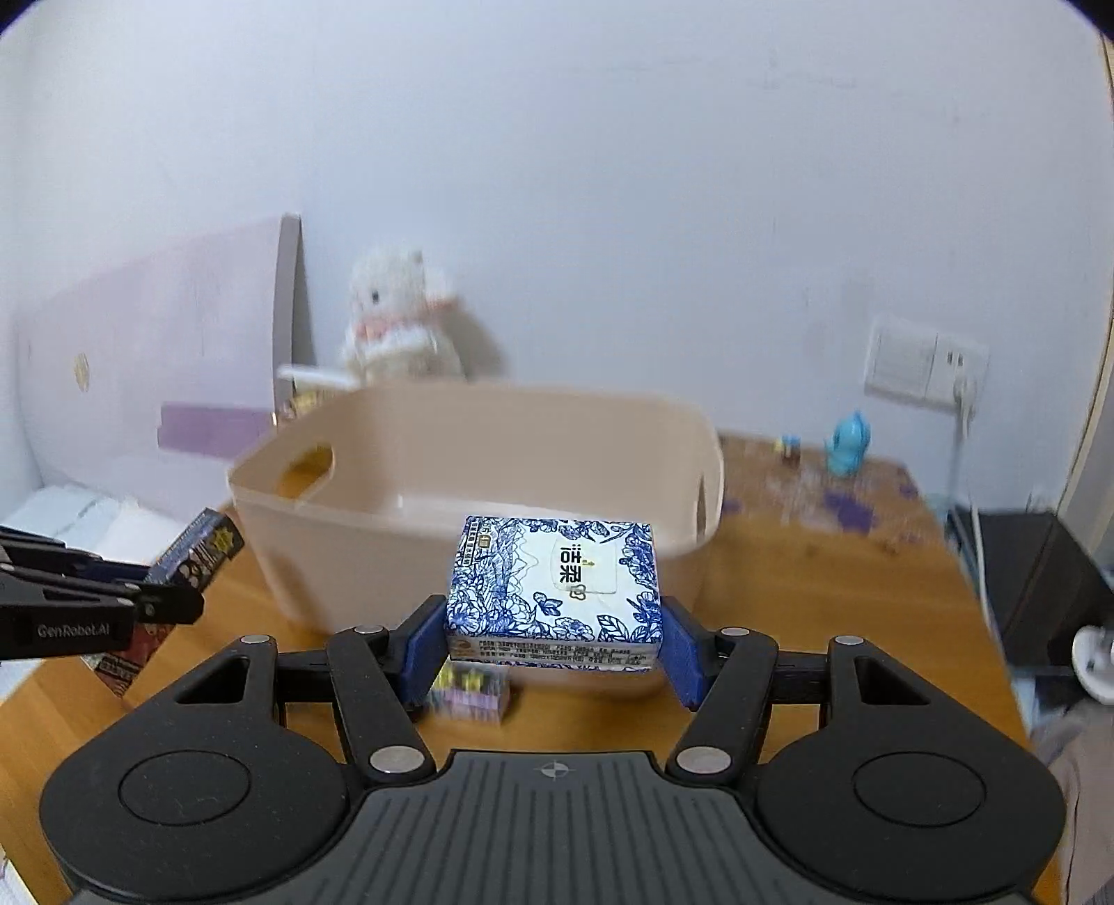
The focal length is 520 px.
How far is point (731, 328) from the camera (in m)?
0.57
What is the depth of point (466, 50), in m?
0.47
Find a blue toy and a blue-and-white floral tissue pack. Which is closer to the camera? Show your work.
Blue toy: at (849, 444), depth: about 51.8 cm
Blue-and-white floral tissue pack: at (539, 592), depth: about 13.3 cm
Depths: 13.3 < 51.8
Closer: blue-and-white floral tissue pack
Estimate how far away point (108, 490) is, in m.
0.98
